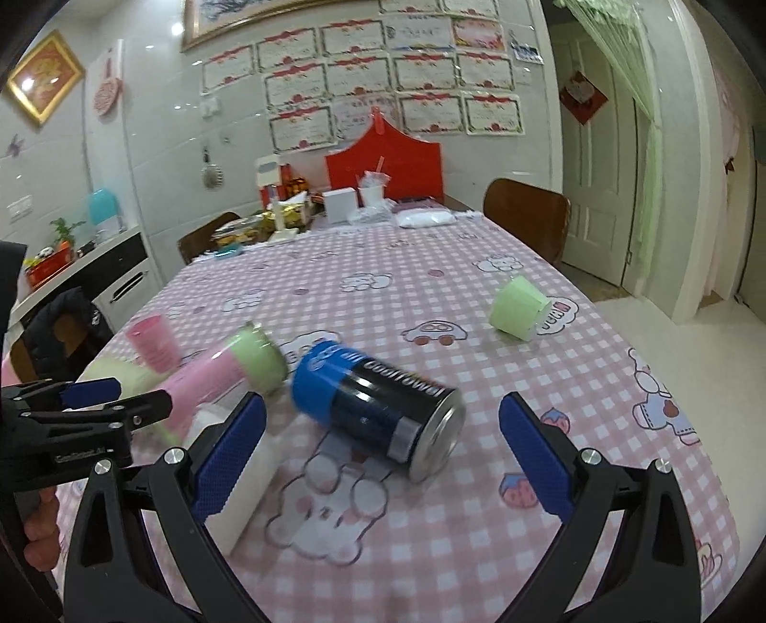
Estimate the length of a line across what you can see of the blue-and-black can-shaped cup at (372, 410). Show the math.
Real size ≈ 5.7 cm
Edges: (353, 444), (397, 367)
Size in pixels = √((397 - 353)² + (444 - 367)²) = 89 px
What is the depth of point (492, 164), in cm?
113.1
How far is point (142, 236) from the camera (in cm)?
115.3
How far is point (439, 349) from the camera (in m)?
0.30
